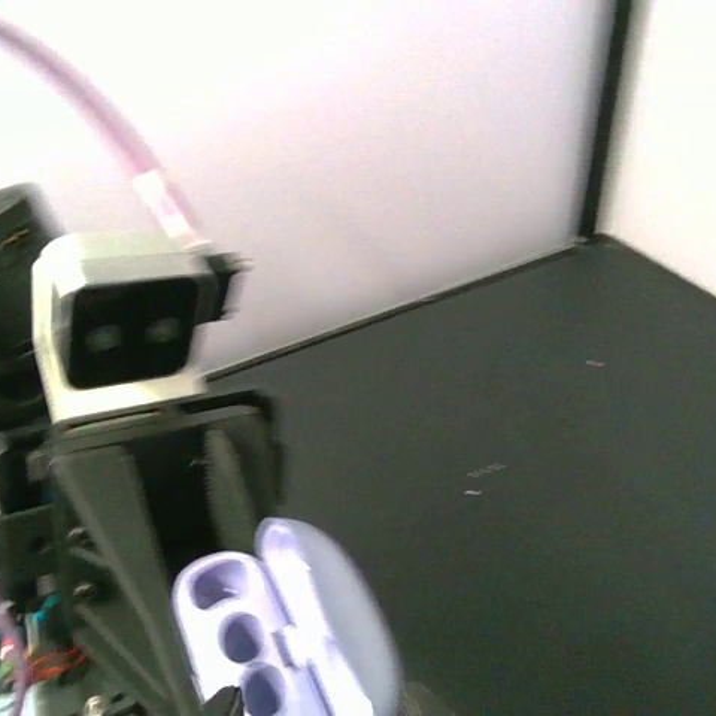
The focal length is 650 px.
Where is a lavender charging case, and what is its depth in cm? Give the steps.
Pixel: (278, 615)
Endpoints: (190, 660), (374, 603)
Size in the image = sqrt((374 - 190)^2 + (660 - 603)^2) = 193 px
Actual size: about 5.0 cm
Depth = focal length * actual size / size in the image = 650 * 5.0 / 193 = 16.8 cm
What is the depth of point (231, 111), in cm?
66.3
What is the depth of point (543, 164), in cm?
85.5
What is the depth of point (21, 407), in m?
0.27
